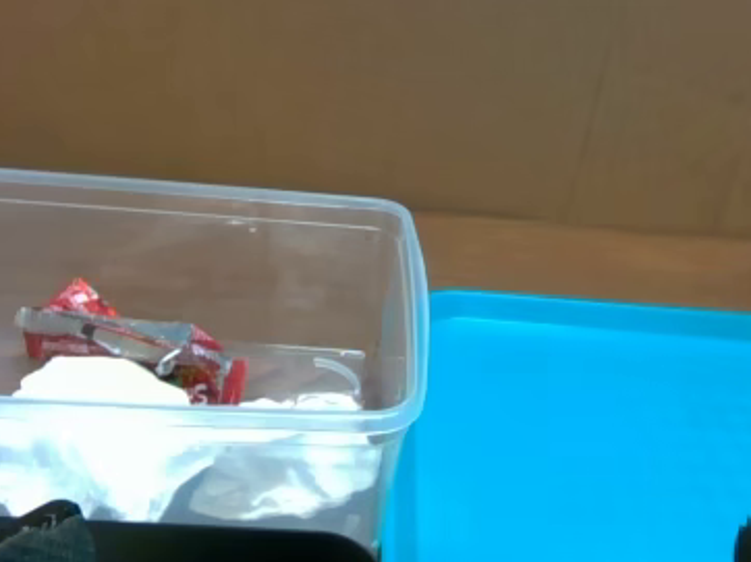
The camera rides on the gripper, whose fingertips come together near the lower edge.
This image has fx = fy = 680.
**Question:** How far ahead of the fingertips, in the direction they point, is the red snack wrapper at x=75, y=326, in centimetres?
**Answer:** To be level with the red snack wrapper at x=75, y=326, the gripper must still advance 23.2 centimetres.

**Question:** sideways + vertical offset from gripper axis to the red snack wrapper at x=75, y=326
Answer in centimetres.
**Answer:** The sideways and vertical offset from the gripper's axis to the red snack wrapper at x=75, y=326 is 17.6 centimetres left and 9.1 centimetres down.

